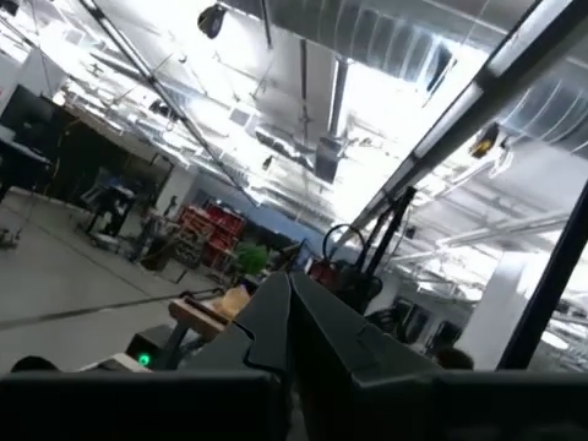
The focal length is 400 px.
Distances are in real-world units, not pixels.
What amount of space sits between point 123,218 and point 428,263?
4086 millimetres

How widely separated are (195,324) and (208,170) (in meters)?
3.86

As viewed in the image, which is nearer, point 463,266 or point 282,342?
point 282,342

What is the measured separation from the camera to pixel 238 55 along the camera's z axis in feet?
13.06

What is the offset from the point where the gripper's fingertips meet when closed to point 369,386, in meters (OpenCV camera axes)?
(0.010, 0.002, -0.056)

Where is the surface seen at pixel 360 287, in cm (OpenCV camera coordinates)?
(11.1, 11.2, 67.9)

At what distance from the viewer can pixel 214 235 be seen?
214.95 inches

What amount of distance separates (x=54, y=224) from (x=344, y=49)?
15.307ft

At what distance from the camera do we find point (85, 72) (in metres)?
4.75

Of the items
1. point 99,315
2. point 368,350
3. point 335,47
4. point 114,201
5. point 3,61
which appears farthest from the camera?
point 114,201

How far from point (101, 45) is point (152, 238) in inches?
100.82

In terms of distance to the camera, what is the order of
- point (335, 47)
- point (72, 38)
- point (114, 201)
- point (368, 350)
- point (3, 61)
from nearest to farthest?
point (368, 350)
point (335, 47)
point (3, 61)
point (72, 38)
point (114, 201)

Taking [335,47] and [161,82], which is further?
[161,82]

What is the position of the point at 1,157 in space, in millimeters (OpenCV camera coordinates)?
(-2898, -628, 3669)

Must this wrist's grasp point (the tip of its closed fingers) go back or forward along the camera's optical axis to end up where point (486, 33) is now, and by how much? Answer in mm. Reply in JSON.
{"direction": "forward", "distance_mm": 1985}

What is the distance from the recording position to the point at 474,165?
3.61 m

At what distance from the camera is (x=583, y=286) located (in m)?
4.34

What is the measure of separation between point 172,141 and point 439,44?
393.0 cm

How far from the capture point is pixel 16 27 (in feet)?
13.65

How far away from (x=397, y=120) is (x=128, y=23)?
3058mm

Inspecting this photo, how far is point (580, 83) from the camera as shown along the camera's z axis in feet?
6.83

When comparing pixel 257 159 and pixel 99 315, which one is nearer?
pixel 99 315

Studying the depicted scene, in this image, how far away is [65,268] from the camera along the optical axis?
4.20 metres

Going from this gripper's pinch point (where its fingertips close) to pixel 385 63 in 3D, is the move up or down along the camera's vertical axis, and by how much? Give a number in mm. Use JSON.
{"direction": "up", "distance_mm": 977}

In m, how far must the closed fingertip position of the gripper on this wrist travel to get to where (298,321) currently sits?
0.02

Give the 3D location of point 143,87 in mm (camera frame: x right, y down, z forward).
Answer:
(-1975, -1748, 5061)

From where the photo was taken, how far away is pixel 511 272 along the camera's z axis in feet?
14.67
